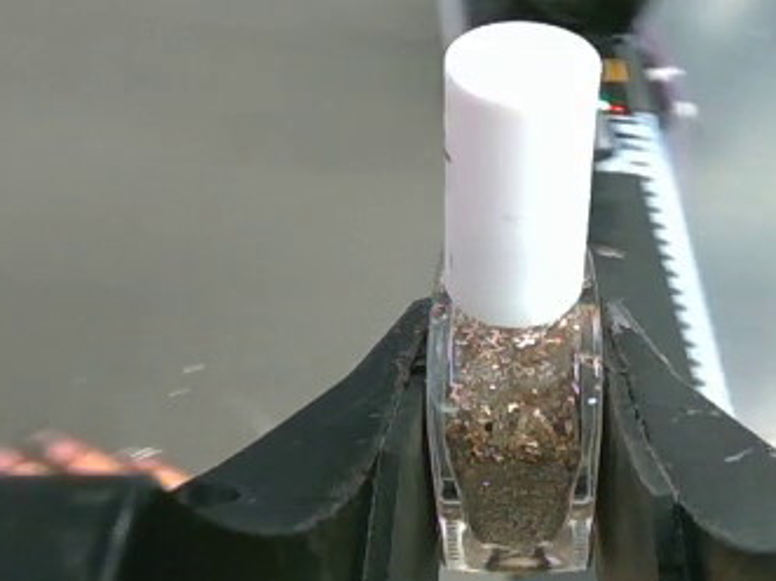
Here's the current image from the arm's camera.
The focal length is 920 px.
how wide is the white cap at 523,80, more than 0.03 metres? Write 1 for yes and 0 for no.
0
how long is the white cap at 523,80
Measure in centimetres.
Estimated 3.4 centimetres.
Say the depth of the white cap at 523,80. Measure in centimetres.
8.6 centimetres from the camera.
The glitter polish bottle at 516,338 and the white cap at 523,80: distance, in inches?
1.3 inches
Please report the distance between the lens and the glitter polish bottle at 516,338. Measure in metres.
Maybe 0.104 metres.
